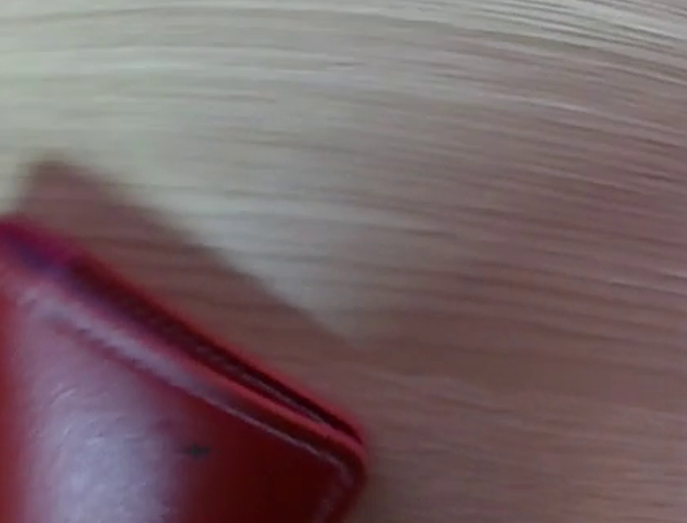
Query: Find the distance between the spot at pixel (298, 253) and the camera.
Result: 4.0 in.
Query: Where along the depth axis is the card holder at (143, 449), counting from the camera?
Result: 3.8 in.
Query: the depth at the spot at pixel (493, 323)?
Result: 3.8 in.
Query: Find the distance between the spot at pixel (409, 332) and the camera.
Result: 3.9 in.
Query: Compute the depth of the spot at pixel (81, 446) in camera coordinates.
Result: 3.9 in.
